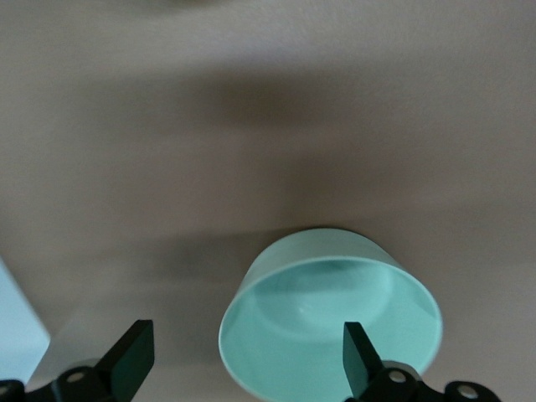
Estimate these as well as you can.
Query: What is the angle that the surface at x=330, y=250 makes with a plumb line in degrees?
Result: 9°
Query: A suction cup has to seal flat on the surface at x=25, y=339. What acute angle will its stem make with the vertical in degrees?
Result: 36°
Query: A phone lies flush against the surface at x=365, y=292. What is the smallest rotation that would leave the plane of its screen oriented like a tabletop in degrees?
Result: 4°
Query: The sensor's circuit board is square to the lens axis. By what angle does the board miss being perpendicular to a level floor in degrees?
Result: 61°
